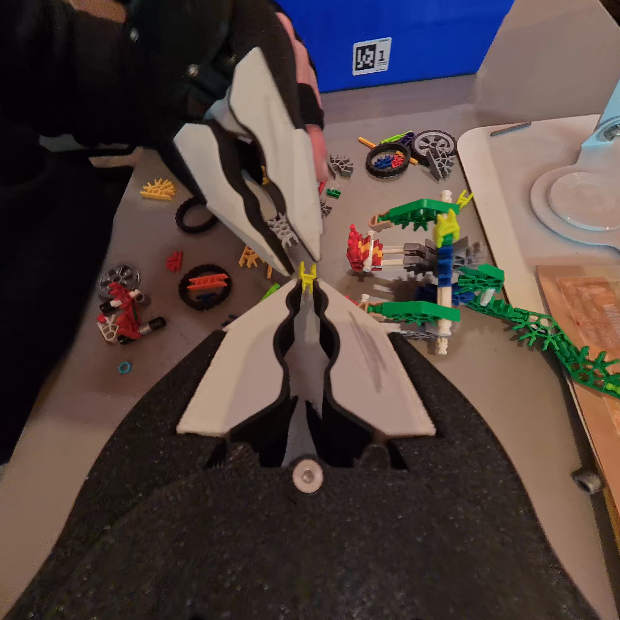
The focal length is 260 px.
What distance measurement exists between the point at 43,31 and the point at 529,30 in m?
0.53

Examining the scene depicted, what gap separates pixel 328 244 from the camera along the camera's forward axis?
0.24 meters

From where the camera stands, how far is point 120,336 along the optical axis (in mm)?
215

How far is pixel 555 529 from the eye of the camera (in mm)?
149

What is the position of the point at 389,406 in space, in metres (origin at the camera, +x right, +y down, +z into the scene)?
(0.021, 0.026, 0.070)

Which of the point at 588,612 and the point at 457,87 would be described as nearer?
the point at 588,612

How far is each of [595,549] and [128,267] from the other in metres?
0.39

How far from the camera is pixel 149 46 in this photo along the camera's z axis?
136 millimetres

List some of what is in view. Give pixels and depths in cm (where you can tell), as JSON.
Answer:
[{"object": "blue bin", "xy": [419, 26], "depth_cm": 27.0}, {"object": "small yellow connector", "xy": [307, 276]}, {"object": "red assembly", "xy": [124, 312]}, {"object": "grey table", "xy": [486, 402], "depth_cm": 17.8}, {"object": "green chain", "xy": [536, 328]}]

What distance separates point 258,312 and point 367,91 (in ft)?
1.17

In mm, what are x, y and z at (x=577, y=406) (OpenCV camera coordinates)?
(170, 61, 165)

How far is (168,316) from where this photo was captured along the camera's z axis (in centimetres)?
22.8

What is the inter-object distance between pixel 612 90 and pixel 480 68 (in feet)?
0.44

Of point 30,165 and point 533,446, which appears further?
point 30,165

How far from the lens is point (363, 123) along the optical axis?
30.0 centimetres

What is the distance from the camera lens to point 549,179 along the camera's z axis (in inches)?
9.19

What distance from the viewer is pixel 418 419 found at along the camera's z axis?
66mm

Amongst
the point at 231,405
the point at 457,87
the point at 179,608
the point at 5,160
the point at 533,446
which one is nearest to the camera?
the point at 179,608
